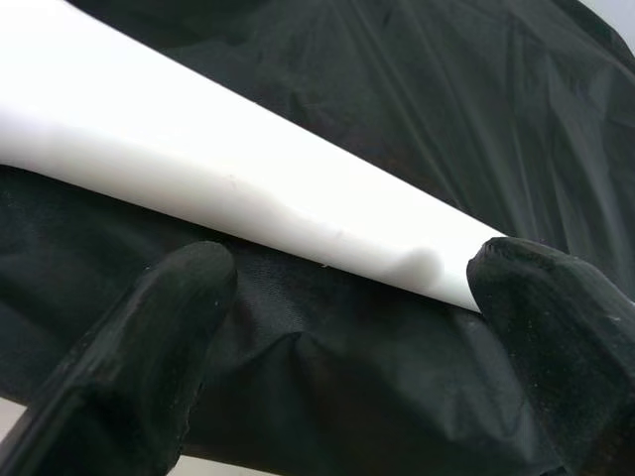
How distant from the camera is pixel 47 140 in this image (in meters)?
0.09

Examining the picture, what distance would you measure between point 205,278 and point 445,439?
0.11m

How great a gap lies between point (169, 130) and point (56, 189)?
0.138ft

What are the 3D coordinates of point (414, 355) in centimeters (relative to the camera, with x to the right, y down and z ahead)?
(3.4, 4.4, 14.8)

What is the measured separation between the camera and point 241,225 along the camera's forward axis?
0.11m

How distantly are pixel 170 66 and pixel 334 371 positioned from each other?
0.330 ft

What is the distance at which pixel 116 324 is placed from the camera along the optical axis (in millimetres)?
63

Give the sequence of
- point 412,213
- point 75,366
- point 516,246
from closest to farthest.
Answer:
point 75,366
point 516,246
point 412,213

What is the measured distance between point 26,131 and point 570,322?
109 millimetres

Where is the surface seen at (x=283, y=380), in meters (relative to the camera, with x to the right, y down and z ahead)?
(-0.012, 0.045, 0.126)

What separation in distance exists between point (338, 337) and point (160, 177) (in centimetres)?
7.8

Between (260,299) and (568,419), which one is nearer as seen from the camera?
(568,419)

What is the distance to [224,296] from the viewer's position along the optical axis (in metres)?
0.09

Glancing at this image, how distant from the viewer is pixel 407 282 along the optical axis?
0.13m

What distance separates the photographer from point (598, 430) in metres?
0.06

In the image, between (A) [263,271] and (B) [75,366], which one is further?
(A) [263,271]

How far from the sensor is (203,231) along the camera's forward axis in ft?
0.39

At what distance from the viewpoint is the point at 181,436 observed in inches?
2.93

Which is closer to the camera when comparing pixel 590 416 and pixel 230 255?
pixel 590 416

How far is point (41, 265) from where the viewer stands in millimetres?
101

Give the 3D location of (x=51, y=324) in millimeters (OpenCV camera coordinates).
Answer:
(-67, 22, 99)

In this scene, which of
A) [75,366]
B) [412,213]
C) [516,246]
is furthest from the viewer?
[412,213]
